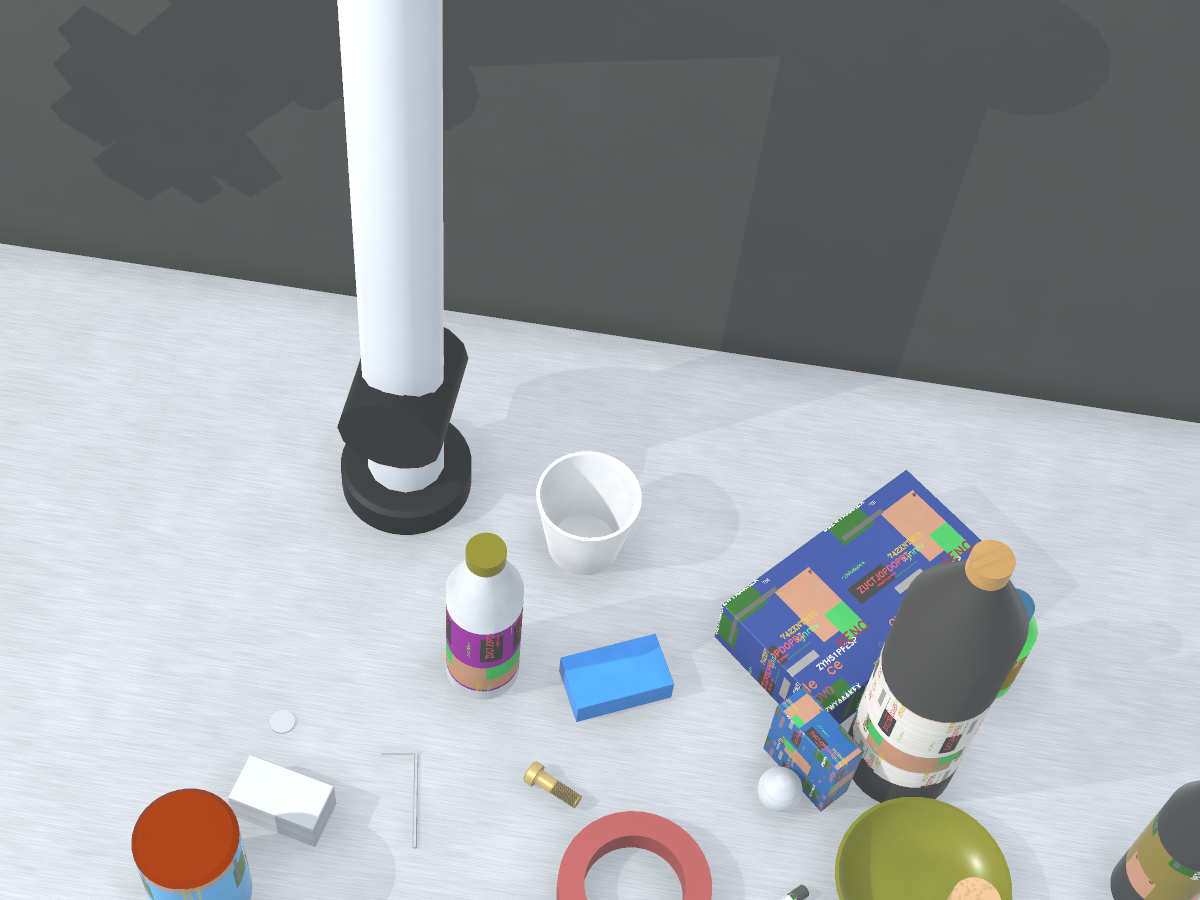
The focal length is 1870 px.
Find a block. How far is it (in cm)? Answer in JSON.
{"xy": [282, 800], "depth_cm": 139.3}
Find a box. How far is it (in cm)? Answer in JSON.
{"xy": [813, 748], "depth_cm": 140.3}
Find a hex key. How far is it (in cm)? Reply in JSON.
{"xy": [415, 788], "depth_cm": 143.9}
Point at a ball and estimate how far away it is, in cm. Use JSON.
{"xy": [780, 789], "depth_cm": 142.7}
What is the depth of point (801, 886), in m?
1.409
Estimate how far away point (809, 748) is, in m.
1.409
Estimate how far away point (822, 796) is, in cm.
143.5
